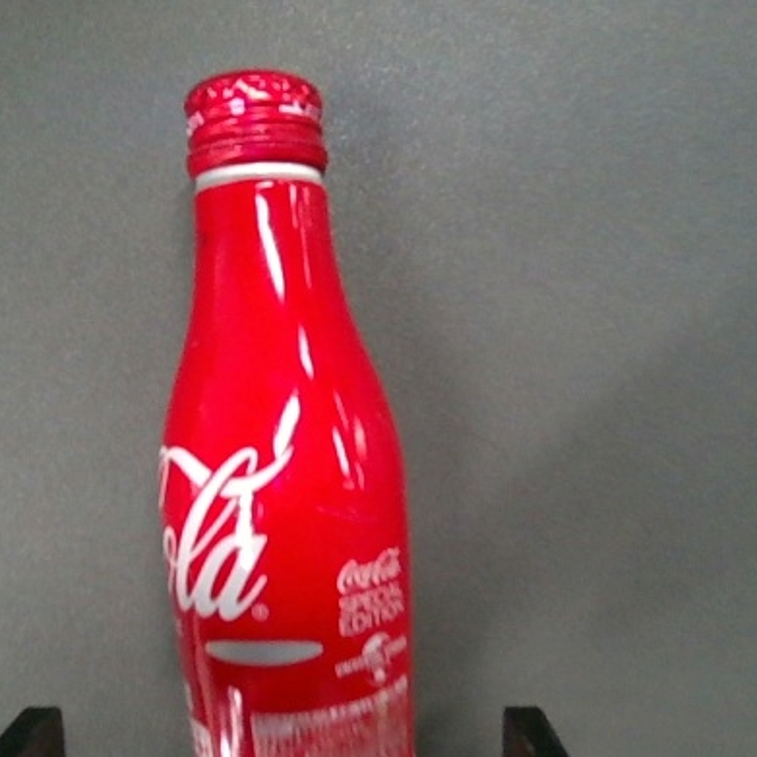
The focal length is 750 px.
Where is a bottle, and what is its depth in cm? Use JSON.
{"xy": [281, 473], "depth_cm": 13.4}
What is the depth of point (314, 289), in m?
0.14
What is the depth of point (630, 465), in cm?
18.6
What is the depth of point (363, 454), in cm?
14.1
